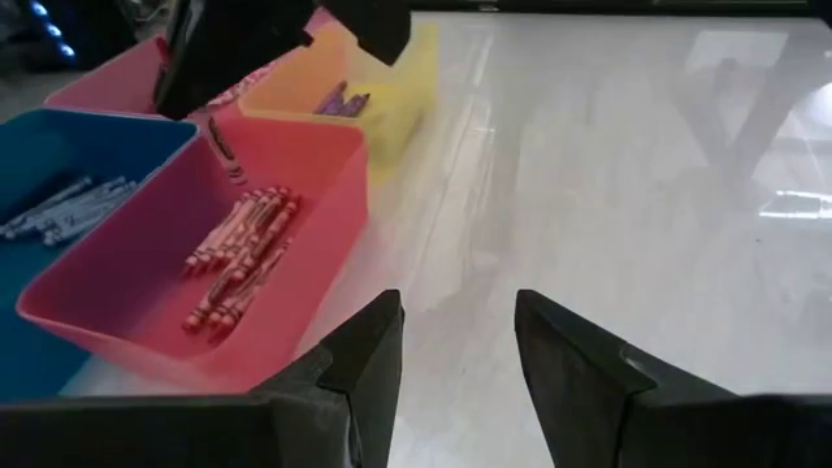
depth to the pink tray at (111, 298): 260 millimetres.
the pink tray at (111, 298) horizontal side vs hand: Left.
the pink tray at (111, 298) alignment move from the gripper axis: Left by 203 millimetres; down by 67 millimetres.
